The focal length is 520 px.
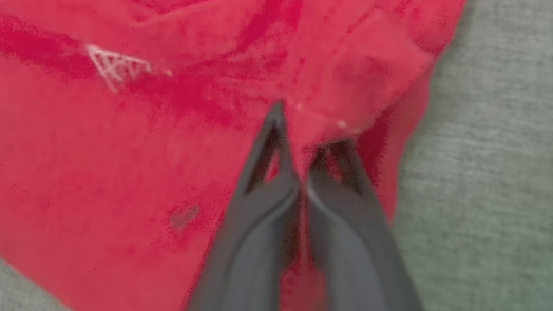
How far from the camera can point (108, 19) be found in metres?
0.137

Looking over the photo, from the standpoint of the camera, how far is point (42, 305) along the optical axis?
0.465ft

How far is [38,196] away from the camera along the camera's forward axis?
0.143 m

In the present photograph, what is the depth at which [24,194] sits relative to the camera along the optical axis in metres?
0.144

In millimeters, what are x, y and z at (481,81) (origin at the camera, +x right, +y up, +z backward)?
(47, 17, -115)

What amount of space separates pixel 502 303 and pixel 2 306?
12.6 centimetres

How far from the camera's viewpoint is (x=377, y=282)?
6.6cm

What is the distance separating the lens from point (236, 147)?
12.8cm

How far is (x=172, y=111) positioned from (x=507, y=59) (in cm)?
8.3

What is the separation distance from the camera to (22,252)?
14.4 centimetres

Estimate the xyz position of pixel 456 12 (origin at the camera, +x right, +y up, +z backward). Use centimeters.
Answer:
(4.2, 3.4, -11.5)

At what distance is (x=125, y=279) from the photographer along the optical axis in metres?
0.135

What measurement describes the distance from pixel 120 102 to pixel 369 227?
90 millimetres

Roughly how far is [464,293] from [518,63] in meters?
0.052

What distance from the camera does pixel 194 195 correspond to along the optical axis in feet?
0.429

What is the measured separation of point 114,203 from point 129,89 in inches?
1.20

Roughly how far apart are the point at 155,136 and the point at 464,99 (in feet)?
0.255

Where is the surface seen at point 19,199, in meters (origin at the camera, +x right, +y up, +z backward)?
(-0.070, -0.012, -0.145)
